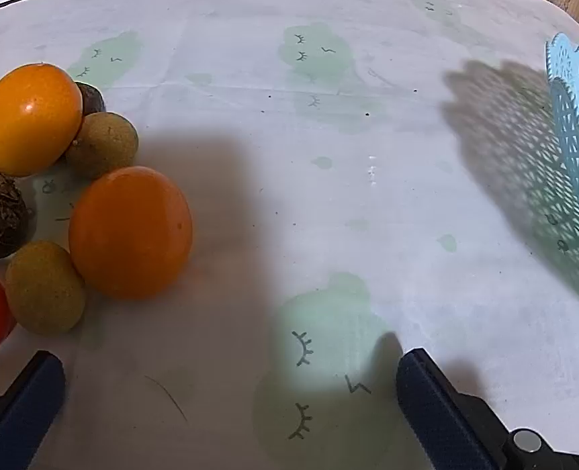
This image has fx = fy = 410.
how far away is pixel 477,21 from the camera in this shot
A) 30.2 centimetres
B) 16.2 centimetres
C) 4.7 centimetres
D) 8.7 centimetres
A) 30.2 centimetres
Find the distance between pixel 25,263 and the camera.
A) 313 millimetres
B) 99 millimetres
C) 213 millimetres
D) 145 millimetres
B) 99 millimetres
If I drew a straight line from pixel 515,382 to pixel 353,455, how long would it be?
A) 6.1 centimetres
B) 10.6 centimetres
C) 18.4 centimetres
A) 6.1 centimetres
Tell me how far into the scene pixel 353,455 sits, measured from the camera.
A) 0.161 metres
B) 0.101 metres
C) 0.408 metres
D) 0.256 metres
B) 0.101 metres
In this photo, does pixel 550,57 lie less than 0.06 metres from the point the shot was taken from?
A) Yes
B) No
B) No
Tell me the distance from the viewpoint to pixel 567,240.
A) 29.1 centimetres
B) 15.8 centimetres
B) 15.8 centimetres
